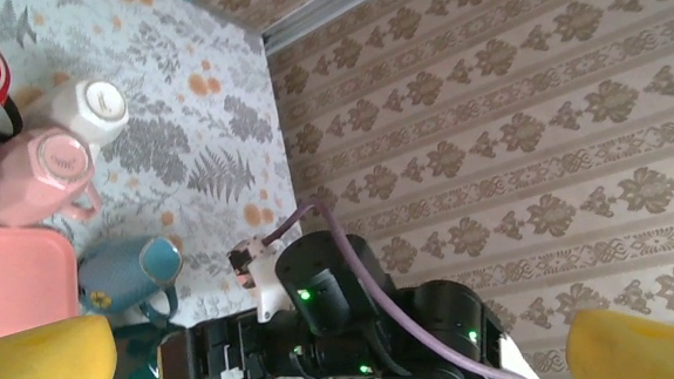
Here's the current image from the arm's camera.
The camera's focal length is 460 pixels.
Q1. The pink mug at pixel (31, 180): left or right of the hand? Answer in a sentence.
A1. Relative to the gripper, the pink mug at pixel (31, 180) is on the left.

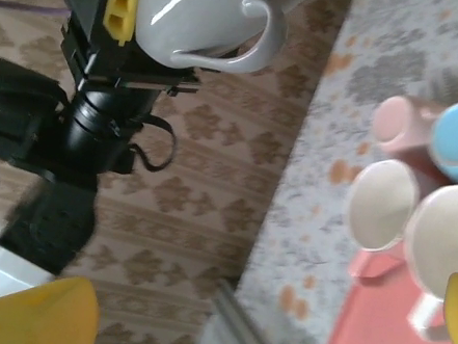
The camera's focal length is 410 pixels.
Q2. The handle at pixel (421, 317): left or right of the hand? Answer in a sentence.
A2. Relative to the gripper, the handle at pixel (421, 317) is on the right.

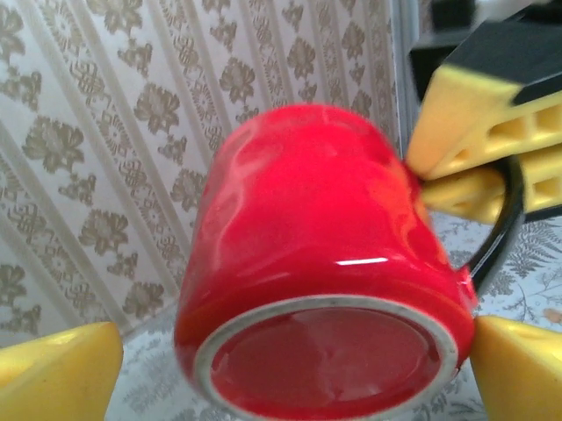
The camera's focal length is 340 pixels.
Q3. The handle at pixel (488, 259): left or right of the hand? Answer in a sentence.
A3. Relative to the gripper, the handle at pixel (488, 259) is on the right.

